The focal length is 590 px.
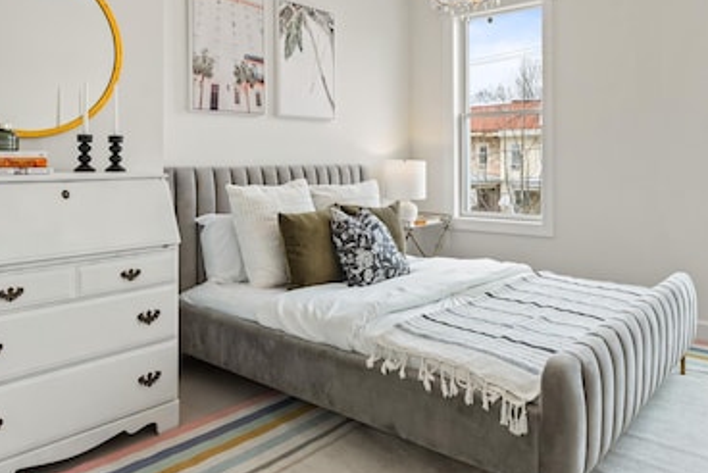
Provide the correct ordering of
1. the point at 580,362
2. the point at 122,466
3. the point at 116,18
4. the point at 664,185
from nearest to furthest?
the point at 580,362, the point at 122,466, the point at 116,18, the point at 664,185

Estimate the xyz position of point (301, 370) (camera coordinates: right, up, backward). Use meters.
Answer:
(-0.21, -0.56, -2.55)

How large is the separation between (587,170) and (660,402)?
1773 millimetres

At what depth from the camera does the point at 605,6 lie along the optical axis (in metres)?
3.73

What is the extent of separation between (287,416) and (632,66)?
3.01 meters

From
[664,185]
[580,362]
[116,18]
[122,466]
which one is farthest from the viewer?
[664,185]

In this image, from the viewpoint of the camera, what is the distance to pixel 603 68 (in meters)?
3.79

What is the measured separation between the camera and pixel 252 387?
314 centimetres

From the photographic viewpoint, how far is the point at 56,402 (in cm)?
230

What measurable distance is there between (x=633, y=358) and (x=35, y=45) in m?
2.74

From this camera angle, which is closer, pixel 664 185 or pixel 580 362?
pixel 580 362

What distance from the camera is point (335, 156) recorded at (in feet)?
14.2

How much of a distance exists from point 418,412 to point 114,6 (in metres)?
2.31

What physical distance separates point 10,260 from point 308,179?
82.9 inches

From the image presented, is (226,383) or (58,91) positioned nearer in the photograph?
(58,91)

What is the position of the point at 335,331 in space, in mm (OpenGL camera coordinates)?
(-65, -380, -2424)

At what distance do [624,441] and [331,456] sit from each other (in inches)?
46.5

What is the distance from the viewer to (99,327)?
240 cm

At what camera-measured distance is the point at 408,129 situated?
16.2 feet

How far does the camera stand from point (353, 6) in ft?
14.3

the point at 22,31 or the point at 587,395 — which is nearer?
the point at 587,395

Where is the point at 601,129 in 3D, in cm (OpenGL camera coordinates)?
(170, 73, -385)

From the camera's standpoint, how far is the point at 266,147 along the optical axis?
3896 millimetres
